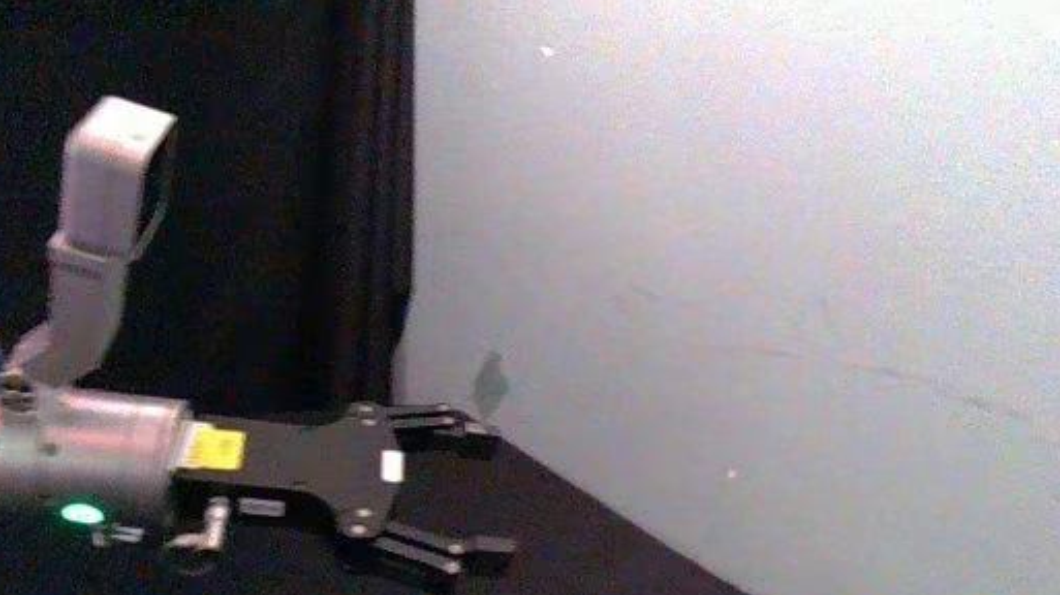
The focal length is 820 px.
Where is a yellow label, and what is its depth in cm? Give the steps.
Location: (217, 447)
Opposite edges: (191, 445), (242, 451)
Size in pixels = sqrt((242 - 191)^2 + (451 - 445)^2) = 51 px
True size: about 2.2 cm
Depth = focal length * true size / size in pixels = 820 * 2.2 / 51 = 35.4 cm
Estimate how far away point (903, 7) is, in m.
0.44
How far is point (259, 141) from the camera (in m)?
0.92
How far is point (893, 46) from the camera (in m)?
0.45
